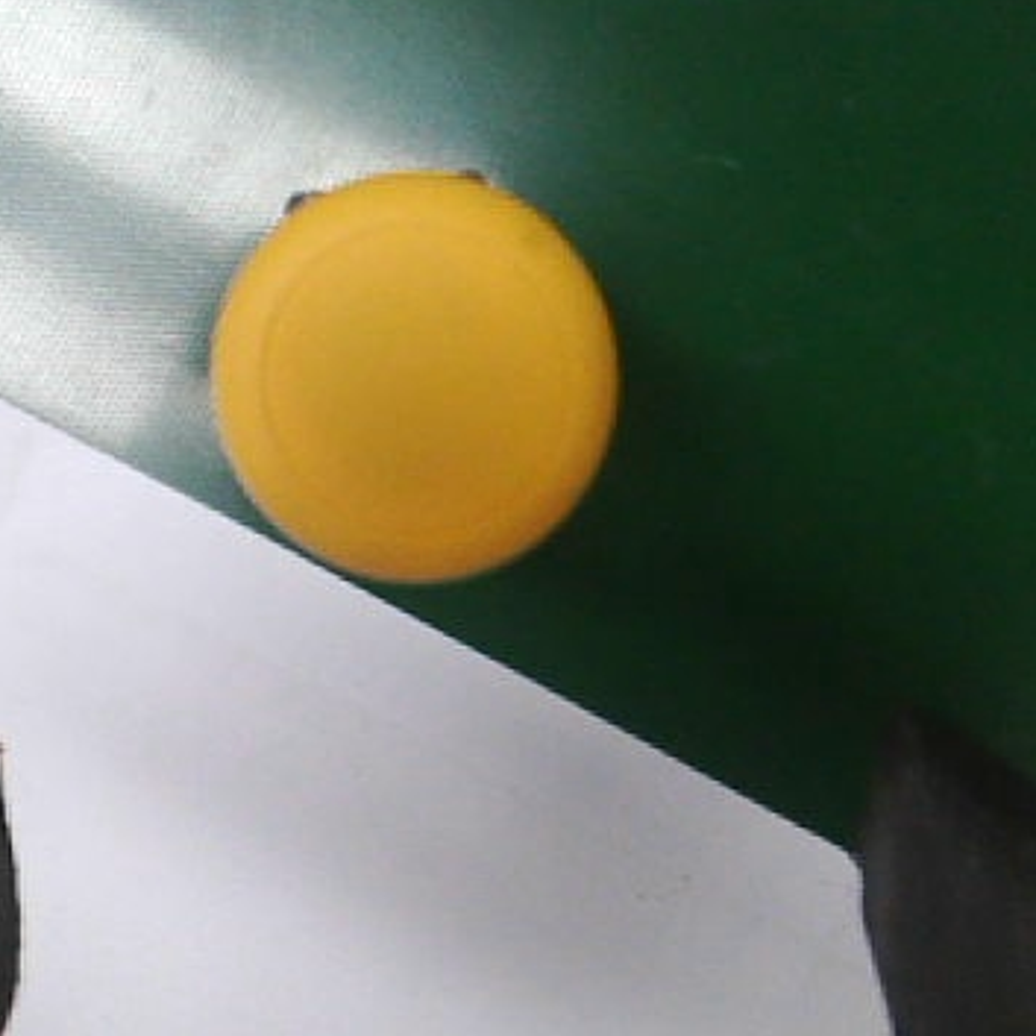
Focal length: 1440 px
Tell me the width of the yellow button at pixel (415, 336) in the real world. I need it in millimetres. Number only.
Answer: 40
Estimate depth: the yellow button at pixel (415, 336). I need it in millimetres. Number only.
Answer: 140
